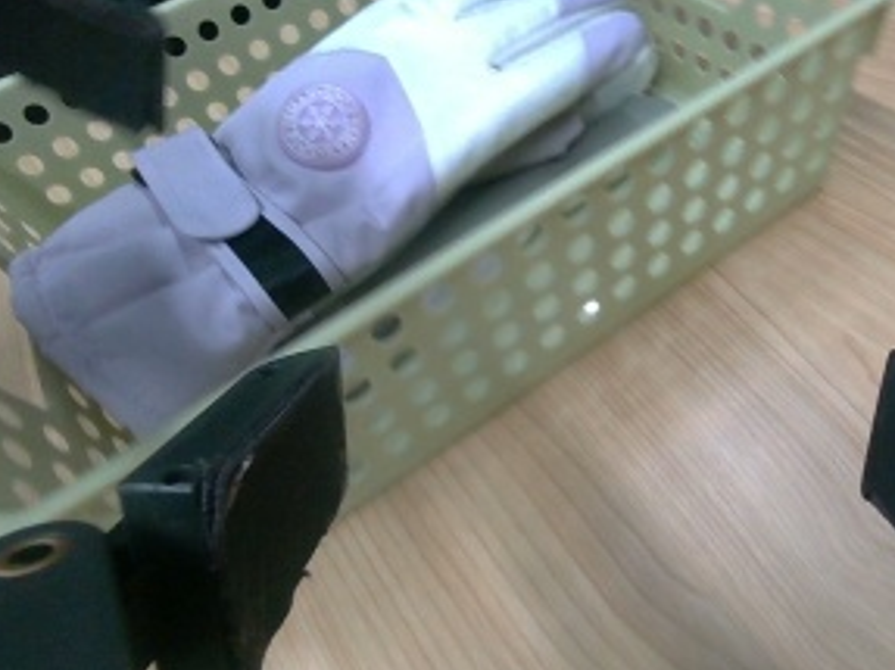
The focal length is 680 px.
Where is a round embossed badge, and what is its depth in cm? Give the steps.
Pixel: (325, 119)
Endpoints: (279, 127), (366, 127)
Apparent span = 366 - 279 = 87 px
True span ≈ 2.6 cm
Depth = focal length × true span / apparent span = 680 × 2.6 / 87 = 20.3 cm
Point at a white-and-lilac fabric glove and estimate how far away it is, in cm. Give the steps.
Pixel: (453, 85)
Endpoints: (273, 78), (391, 250)
Apparent span = √((391 - 273)² + (250 - 78)²) = 209 px
True span ≈ 6.4 cm
Depth = focal length × true span / apparent span = 680 × 6.4 / 209 = 20.8 cm
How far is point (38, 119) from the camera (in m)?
0.25
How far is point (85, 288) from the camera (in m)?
0.20
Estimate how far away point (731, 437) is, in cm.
21.5
